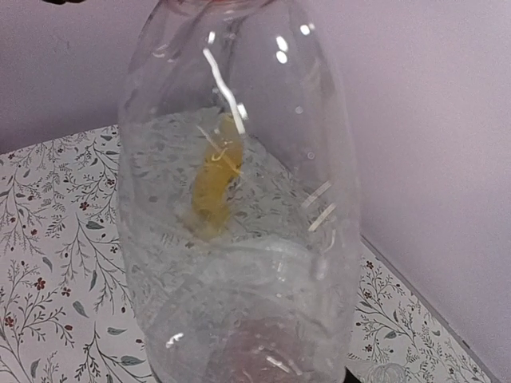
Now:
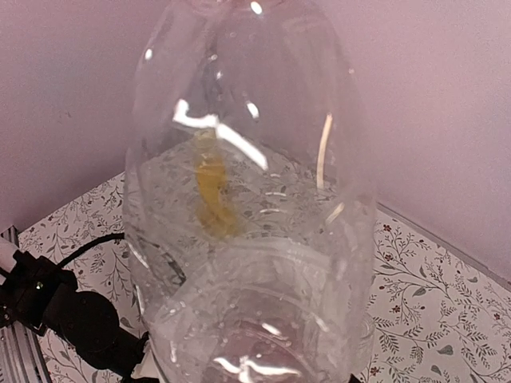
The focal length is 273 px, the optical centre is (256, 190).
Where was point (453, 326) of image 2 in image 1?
[414, 373]
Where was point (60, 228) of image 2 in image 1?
[19, 171]
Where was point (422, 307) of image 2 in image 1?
[391, 350]
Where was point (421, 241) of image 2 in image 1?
[398, 285]
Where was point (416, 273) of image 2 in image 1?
[390, 316]
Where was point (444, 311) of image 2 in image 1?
[409, 358]
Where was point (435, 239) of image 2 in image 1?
[410, 287]
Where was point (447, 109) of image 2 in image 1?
[464, 172]
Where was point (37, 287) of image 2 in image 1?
moved
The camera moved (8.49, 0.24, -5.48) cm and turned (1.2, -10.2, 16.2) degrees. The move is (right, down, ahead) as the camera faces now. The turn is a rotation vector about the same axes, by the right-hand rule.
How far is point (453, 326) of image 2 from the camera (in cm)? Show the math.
Match in image 1: (414, 373)
Lens distortion: too large to triangulate
Depth ≈ 33.5 cm
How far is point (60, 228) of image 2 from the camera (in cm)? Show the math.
Match in image 1: (19, 171)
Lens distortion: too large to triangulate
Depth ≈ 54.0 cm
